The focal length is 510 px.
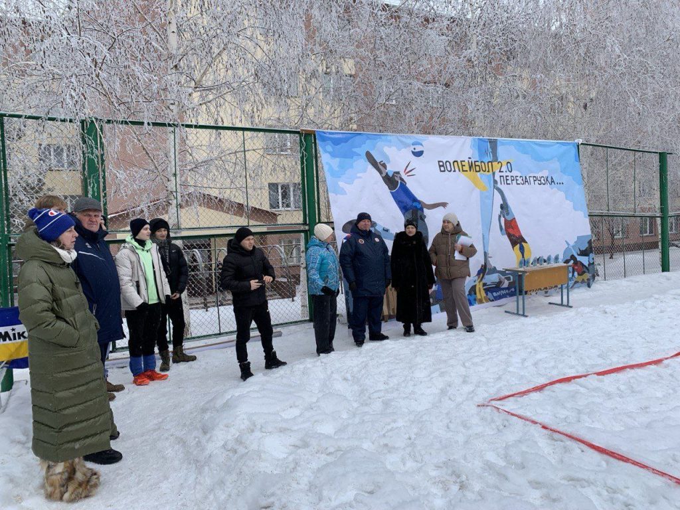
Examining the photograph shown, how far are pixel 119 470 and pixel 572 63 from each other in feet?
44.7

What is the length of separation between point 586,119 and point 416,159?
8.48m

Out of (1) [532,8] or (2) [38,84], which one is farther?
(1) [532,8]

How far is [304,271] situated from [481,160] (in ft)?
10.9

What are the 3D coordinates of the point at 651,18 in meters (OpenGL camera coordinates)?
(8.32, 6.31, -13.63)

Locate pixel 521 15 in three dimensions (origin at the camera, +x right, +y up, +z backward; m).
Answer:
(4.42, 5.83, -12.41)

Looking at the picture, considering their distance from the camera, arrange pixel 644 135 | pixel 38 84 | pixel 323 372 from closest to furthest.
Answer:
pixel 323 372 → pixel 38 84 → pixel 644 135

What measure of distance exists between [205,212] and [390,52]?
534 cm

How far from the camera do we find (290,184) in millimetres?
8969

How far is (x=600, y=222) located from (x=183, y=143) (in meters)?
9.13

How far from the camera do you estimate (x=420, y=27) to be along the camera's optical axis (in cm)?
1098

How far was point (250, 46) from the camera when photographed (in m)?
8.44

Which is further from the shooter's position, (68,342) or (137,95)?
(137,95)

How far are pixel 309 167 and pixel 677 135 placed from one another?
12.6m

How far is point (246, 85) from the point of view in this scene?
27.5 feet

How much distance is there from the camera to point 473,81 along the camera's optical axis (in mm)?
11648

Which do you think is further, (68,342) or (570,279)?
(570,279)

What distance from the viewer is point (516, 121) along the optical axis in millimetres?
12047

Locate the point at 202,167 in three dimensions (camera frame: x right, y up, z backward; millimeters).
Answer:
(-2236, 1428, -8273)

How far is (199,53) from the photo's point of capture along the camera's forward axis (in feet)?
26.3

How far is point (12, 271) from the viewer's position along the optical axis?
5.09 meters

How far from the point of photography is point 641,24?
13.5 m

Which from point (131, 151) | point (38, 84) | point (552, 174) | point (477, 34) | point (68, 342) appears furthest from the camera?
point (477, 34)
